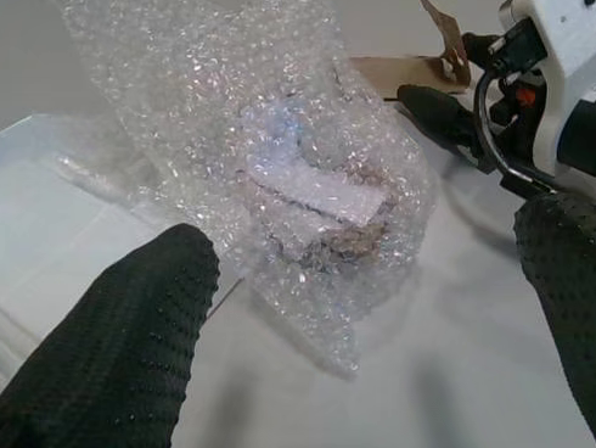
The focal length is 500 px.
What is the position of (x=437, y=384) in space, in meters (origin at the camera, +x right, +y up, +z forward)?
(0.057, -0.065, 0.199)

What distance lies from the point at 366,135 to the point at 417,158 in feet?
0.103

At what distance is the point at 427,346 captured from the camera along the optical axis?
211 mm

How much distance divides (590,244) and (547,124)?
204 mm

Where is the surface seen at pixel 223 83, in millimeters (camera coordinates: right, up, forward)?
(-36, 67, 235)

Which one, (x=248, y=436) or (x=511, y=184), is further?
(x=511, y=184)

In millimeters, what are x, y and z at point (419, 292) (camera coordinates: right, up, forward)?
(57, -32, 229)

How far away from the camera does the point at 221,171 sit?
0.729ft

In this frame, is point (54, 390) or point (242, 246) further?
point (242, 246)

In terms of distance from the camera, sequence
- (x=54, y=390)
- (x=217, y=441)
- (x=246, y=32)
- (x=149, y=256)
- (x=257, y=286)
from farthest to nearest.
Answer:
(x=246, y=32)
(x=257, y=286)
(x=217, y=441)
(x=149, y=256)
(x=54, y=390)

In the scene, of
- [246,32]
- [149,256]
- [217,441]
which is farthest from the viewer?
[246,32]

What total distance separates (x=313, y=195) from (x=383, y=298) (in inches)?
2.27

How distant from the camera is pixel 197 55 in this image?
236 millimetres

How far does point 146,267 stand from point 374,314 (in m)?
0.155

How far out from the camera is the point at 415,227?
0.817 feet

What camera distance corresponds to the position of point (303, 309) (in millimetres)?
210

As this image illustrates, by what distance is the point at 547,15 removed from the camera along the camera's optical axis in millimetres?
219

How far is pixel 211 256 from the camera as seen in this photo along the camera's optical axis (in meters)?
0.100

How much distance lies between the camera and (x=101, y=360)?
2.48 inches

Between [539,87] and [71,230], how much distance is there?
0.234 meters

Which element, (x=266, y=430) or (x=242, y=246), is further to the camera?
(x=242, y=246)

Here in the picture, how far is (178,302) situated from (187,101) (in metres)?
0.163

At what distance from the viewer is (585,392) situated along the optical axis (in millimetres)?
77
